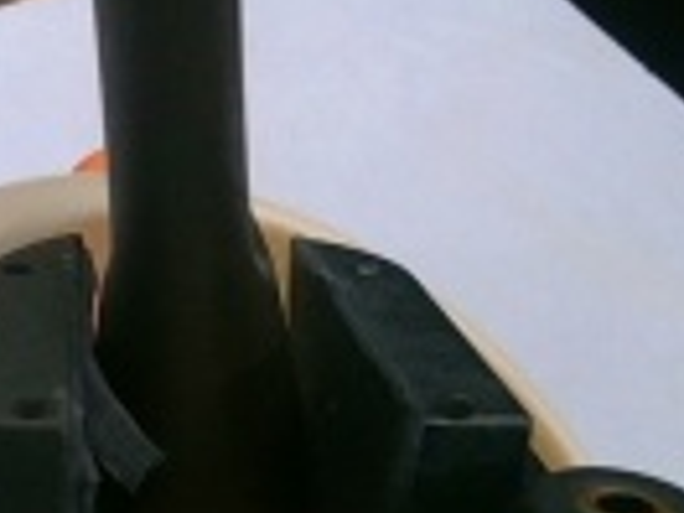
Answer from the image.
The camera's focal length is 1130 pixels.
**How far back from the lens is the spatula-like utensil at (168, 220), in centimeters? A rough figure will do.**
Its depth is about 9 cm.

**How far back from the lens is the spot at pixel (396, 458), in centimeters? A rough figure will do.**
Its depth is about 8 cm.

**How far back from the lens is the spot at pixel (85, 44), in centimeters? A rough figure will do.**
Its depth is about 31 cm.

